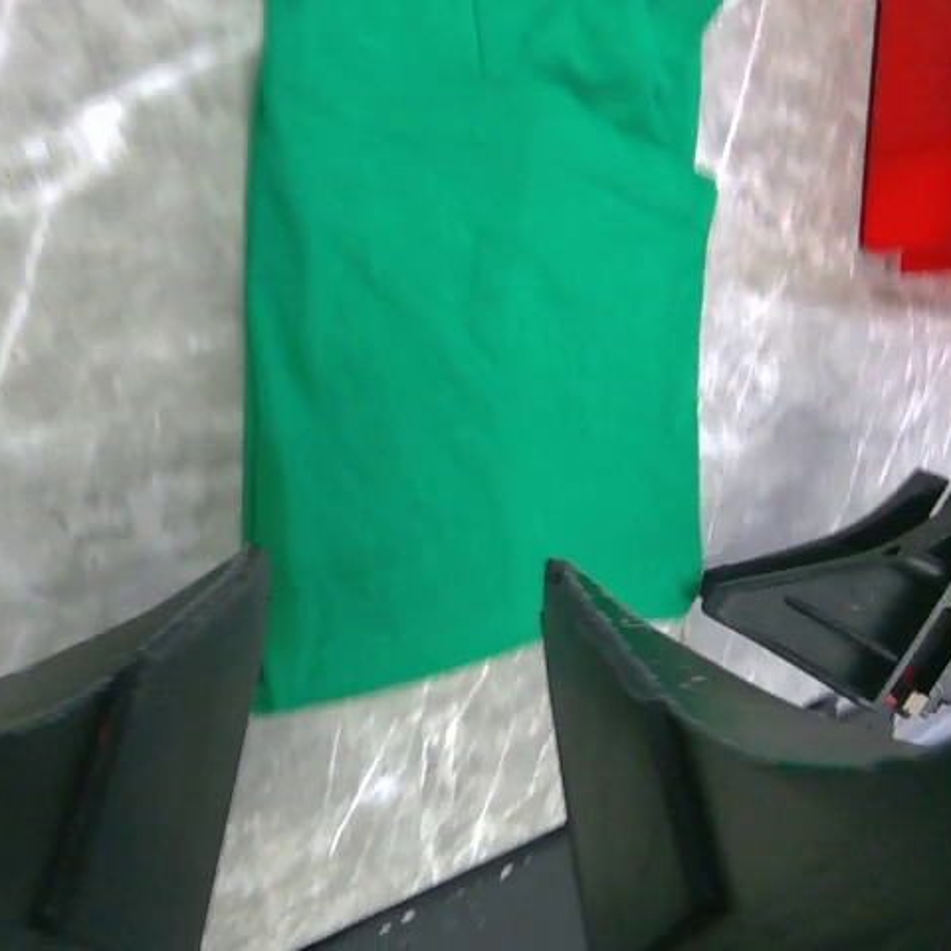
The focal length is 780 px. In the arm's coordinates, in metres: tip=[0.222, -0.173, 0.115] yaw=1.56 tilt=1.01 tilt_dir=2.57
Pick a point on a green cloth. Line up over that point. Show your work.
Green cloth: pixel (480, 203)
Spot straight below the gripper: (188, 517)
Error right in the picture: about 0.099 m
Error up in the picture: about 0.106 m
Picture right, in the arm's axes = (cos(yaw), sin(yaw)) = (cos(1.56), sin(1.56)) = (0.011, 1.000)
Picture up, in the arm's axes = (-sin(yaw), cos(yaw)) = (-1.000, 0.011)
Move = error right * picture right + error up * picture up = 0.099 * (0.011, 1.000) + 0.106 * (-1.000, 0.011) = (-0.105, 0.100) m
Goal = tip + move = (0.222, -0.173) + (-0.105, 0.100) = (0.117, -0.073) m
Length of the move = sqrt((-0.105)^2 + 0.100^2) = 0.145 m
Lined up already (within 0.02 m)? 0.145 >= 0.02, so no
